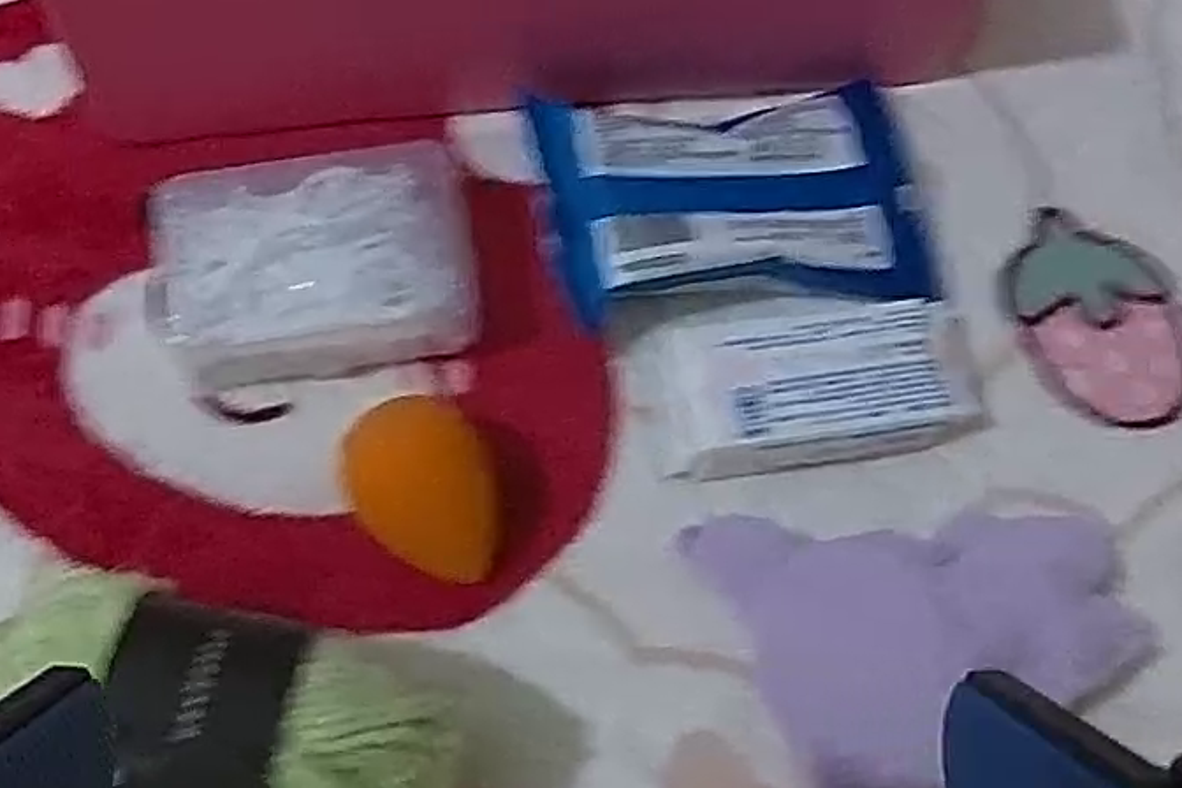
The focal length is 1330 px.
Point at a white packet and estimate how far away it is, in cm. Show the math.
Position in the image: (818, 394)
Endpoints: (806, 301), (830, 463)
Size in the image = sqrt((830 - 806)^2 + (463 - 301)^2) = 164 px
Physical size: about 4.9 cm
Distance = focal length * physical size / size in the image = 1330 * 4.9 / 164 = 39.7 cm
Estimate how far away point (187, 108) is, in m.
0.405
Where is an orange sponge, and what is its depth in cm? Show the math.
Position in the image: (426, 491)
Endpoints: (415, 394), (428, 576)
Size in the image = sqrt((428 - 415)^2 + (576 - 394)^2) = 182 px
Physical size: about 4.9 cm
Distance = focal length * physical size / size in the image = 1330 * 4.9 / 182 = 35.8 cm
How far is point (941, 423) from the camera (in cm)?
36.7
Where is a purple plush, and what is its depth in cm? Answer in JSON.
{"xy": [906, 655], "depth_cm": 32.9}
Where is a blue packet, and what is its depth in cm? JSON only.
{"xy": [730, 197], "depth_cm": 39.1}
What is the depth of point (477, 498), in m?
0.351
